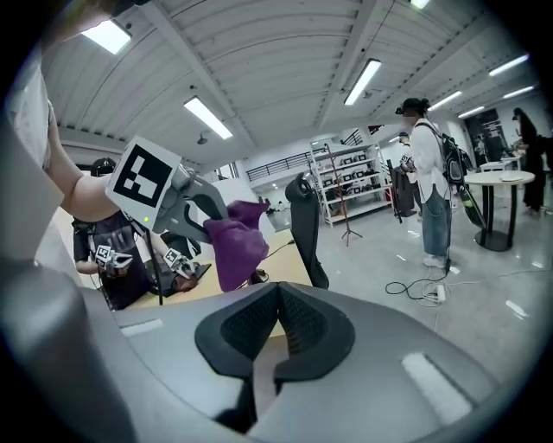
* **distance camera to the black chair at (306, 228):** 0.6 m
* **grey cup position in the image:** not visible
* **foreground pick, the point at (377, 194) vs the point at (350, 253):** the point at (350, 253)
